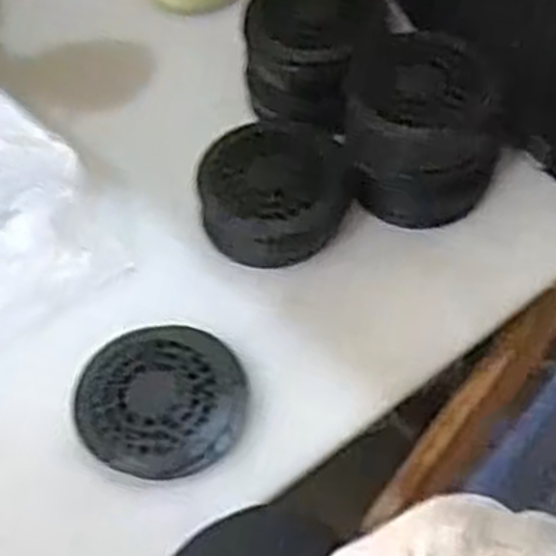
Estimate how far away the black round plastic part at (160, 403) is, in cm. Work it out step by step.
Endpoints: (72, 402), (249, 402)
True size: about 11.0 cm
Apparent size = 249 - 72 = 177 px
Focal length: about 960 px
Depth = focal length * true size / apparent size = 960 * 11.0 / 177 = 59.7 cm
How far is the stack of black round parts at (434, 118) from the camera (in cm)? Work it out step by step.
Endpoints: (424, 31), (424, 230)
True size: about 13.8 cm
Apparent size = 230 - 31 = 199 px
Depth = focal length * true size / apparent size = 960 * 13.8 / 199 = 66.6 cm
